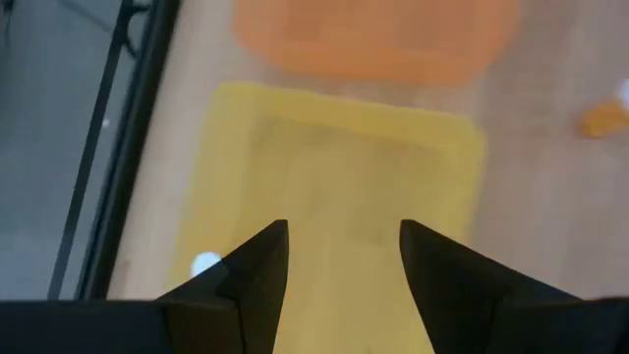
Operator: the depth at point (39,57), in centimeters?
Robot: 159.5 cm
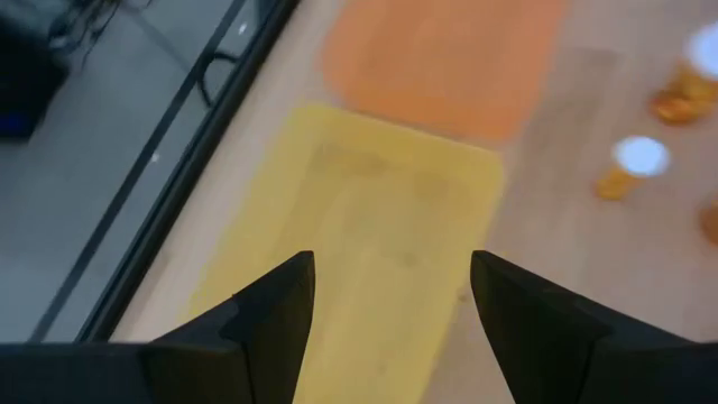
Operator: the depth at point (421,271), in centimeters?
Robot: 30.7 cm
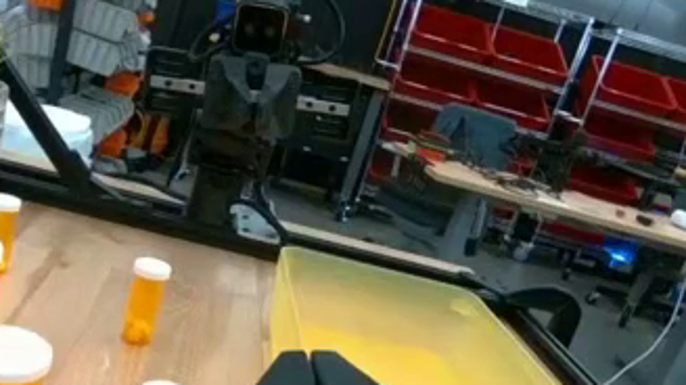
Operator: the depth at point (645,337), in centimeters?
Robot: 396.8 cm
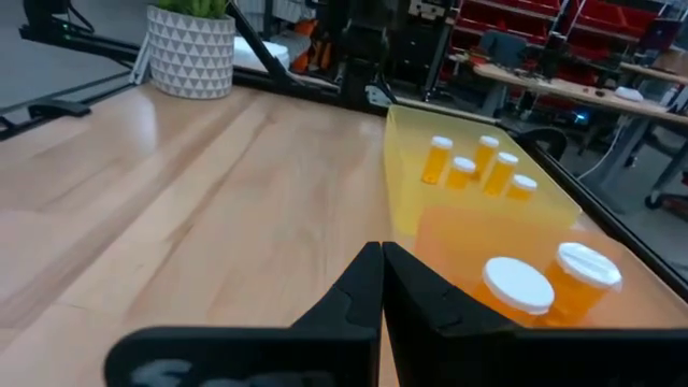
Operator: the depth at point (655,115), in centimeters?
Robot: 229.2 cm
